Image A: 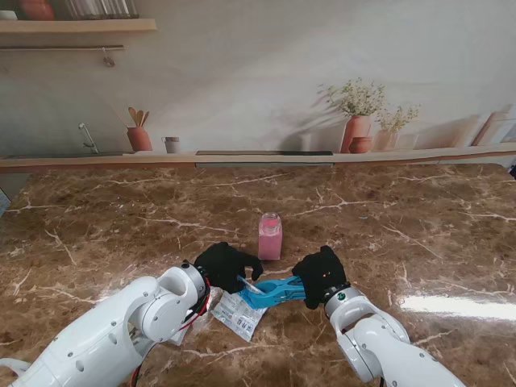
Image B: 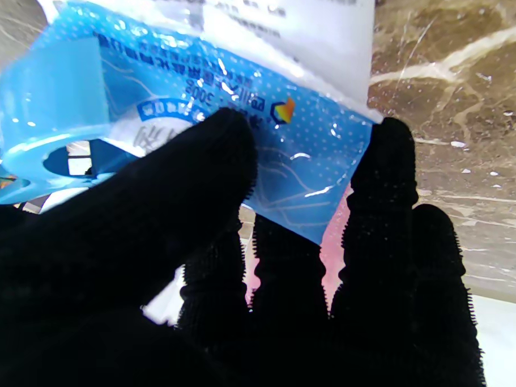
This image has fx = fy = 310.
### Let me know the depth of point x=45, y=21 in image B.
About 16.7 cm.

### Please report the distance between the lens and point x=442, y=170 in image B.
About 16.5 cm.

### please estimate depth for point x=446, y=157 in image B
About 15.3 cm.

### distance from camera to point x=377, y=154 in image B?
About 9.1 cm.

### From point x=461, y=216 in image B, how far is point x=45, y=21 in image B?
About 27.8 cm.

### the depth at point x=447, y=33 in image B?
About 9.2 cm.

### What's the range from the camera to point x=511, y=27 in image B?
About 8.3 cm.

